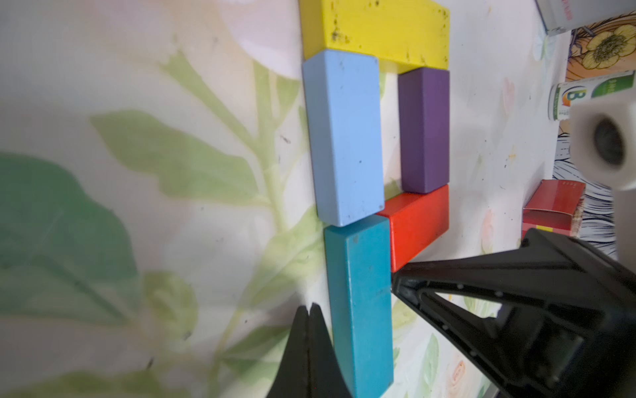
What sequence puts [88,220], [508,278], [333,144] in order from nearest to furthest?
[88,220] → [333,144] → [508,278]

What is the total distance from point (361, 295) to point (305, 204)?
0.155 ft

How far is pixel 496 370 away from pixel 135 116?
0.185 meters

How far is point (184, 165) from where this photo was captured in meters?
0.068

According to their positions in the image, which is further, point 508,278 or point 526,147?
point 526,147

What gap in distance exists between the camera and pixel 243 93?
0.251ft

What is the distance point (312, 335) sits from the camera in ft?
0.249

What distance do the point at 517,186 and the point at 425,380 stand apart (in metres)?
0.247

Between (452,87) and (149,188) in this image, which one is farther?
(452,87)

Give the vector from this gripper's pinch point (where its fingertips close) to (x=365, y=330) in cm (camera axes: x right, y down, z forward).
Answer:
(2.6, 1.1, 1.1)

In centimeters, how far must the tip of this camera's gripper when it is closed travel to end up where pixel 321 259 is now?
2.4

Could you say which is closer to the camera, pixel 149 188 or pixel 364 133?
pixel 149 188

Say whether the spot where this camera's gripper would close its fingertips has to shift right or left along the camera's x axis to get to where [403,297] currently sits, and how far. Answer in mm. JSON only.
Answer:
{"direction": "right", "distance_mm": 56}

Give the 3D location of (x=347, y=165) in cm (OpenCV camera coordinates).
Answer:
(1.4, -1.0, 8.9)

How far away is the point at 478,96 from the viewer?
0.186m

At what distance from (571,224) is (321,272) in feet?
1.158

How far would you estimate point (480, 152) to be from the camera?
0.201m

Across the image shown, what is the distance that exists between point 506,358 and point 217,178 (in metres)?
0.165

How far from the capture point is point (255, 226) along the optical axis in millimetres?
84

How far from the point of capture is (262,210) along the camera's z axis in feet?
0.279

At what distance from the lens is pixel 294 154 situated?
91 mm

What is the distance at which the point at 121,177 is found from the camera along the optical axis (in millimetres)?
60

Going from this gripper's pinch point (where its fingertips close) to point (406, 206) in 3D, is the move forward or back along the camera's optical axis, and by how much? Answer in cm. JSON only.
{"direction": "forward", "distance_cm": 2.2}

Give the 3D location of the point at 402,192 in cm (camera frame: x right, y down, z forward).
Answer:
(5.6, 0.0, 13.7)

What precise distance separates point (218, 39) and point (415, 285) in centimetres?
14.8

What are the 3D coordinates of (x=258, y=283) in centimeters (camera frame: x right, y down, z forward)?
(-2.1, 3.3, 8.7)

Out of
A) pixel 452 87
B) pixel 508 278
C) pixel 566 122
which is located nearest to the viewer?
pixel 508 278
